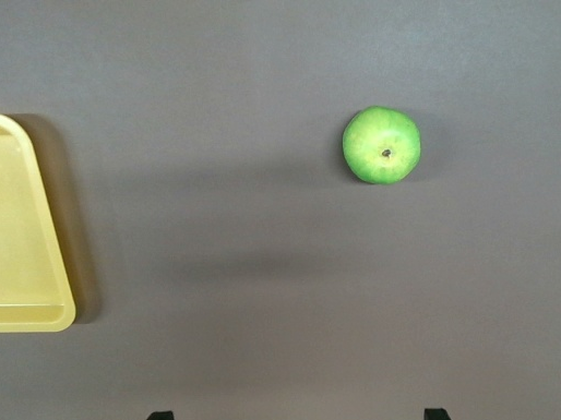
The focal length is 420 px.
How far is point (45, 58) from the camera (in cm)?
44.4
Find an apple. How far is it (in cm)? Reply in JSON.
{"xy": [382, 147], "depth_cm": 39.6}
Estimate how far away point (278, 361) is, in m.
0.57
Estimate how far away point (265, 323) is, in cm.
54.9
